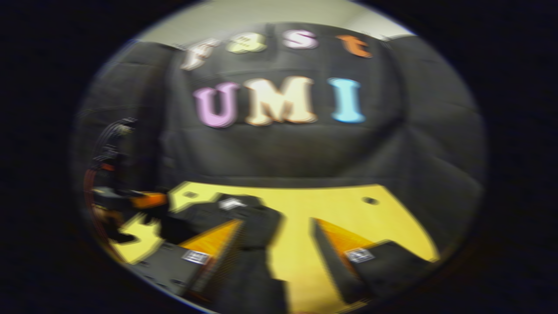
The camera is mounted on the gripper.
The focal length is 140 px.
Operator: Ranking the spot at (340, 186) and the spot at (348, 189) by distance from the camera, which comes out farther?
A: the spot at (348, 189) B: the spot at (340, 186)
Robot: B
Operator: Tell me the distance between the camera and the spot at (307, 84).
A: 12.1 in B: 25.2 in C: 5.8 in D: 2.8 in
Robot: B
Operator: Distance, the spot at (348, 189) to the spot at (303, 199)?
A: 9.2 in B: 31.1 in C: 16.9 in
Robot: A
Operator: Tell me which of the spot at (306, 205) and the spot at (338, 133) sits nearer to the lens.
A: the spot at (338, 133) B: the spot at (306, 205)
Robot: B
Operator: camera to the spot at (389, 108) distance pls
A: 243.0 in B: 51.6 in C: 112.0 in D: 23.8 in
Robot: D
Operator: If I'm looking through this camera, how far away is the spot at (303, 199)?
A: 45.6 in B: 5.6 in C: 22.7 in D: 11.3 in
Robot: C
